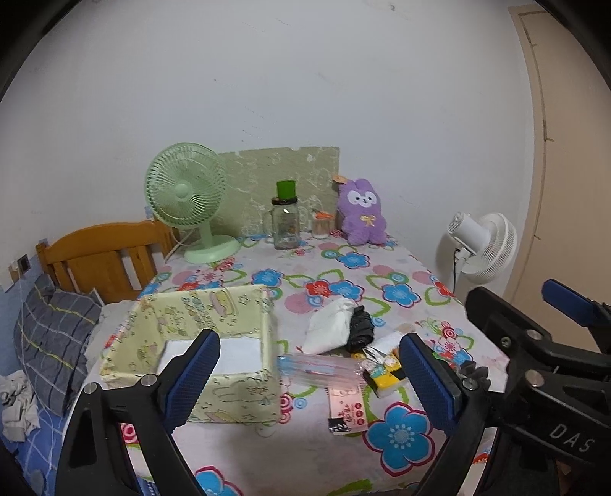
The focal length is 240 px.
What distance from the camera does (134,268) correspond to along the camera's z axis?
73.4 centimetres

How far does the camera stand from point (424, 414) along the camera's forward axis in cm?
21.7

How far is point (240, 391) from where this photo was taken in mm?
185

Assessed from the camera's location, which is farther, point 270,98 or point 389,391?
point 270,98

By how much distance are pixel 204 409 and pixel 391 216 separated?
2.633 feet

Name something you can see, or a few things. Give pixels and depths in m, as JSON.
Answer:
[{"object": "table", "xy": [305, 450], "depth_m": 0.196}, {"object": "yellow fabric box", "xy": [238, 395], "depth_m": 0.188}]

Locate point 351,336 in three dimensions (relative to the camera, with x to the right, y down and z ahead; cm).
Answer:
(5.7, 9.2, 29.6)

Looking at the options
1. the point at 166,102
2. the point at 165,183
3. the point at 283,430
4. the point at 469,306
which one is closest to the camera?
the point at 469,306

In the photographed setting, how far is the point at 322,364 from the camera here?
27.4 centimetres

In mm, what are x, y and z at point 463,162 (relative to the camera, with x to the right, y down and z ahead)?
(618, -415, 717)

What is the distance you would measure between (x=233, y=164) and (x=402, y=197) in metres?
0.589

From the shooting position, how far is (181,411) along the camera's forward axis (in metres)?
0.066

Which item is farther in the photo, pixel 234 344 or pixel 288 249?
pixel 288 249

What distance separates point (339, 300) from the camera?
1.140ft

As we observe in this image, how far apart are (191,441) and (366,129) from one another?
85.4cm

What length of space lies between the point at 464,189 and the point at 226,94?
37.15 inches

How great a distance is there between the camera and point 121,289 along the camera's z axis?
76.3 centimetres

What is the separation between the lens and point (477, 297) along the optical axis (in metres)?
0.092
